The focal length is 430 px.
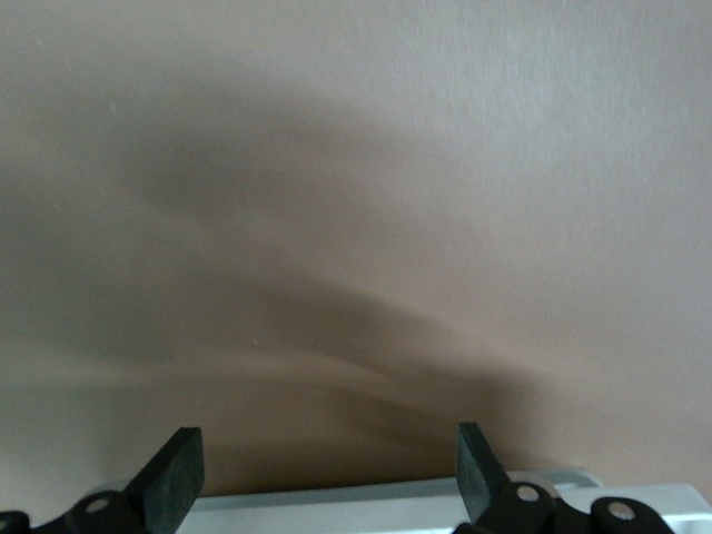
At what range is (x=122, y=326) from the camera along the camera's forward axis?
0.683 ft

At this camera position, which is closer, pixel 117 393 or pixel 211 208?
pixel 211 208

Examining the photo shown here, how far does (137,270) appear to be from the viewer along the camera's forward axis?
0.646 ft

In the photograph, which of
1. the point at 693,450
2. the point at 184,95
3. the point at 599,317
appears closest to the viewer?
the point at 184,95

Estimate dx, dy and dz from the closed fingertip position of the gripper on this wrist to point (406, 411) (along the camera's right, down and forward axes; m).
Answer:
(0.034, 0.009, 0.056)

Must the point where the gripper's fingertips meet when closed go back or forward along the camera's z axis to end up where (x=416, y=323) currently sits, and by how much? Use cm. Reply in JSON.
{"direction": "forward", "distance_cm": 3.7}

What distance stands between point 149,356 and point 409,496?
15.0cm

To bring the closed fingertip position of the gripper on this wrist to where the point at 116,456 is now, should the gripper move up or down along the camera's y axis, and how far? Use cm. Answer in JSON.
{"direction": "down", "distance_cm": 4.2}

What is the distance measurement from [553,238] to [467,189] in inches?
1.71

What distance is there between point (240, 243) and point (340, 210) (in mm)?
47

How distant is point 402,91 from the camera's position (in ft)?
0.540

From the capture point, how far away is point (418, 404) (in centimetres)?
21.8

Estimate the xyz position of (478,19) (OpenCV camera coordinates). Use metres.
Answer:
(0.043, -0.091, 0.155)

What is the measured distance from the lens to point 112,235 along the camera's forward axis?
19.1cm

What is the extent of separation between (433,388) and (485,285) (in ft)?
0.196

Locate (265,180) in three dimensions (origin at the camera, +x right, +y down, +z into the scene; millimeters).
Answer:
(-39, -38, 179)

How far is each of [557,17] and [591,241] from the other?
8.9 centimetres

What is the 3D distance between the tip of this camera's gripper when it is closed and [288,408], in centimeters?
6.5

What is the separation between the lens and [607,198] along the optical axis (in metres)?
0.177

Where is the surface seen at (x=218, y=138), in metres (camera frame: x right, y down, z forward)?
(-0.057, -0.054, 0.174)

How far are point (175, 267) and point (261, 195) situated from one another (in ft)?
0.178

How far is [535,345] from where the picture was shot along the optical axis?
203 mm

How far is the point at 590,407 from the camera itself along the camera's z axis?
0.705ft

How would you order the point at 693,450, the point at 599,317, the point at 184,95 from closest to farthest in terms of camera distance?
the point at 184,95
the point at 599,317
the point at 693,450

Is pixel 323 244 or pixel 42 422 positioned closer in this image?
pixel 323 244

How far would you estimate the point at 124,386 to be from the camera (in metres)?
0.222

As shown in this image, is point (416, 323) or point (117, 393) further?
point (117, 393)
